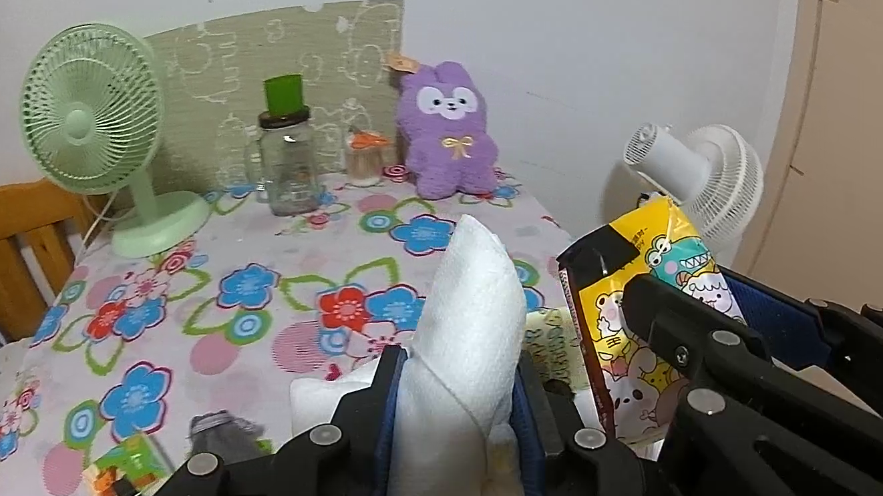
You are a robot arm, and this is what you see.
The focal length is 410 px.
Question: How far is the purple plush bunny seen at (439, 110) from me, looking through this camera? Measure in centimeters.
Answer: 56.8 cm.

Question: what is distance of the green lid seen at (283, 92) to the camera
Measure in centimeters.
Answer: 46.3 cm.

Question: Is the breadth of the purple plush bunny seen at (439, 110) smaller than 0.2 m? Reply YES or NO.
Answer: YES.

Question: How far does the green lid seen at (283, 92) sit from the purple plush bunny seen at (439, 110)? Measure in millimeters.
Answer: 222 mm.

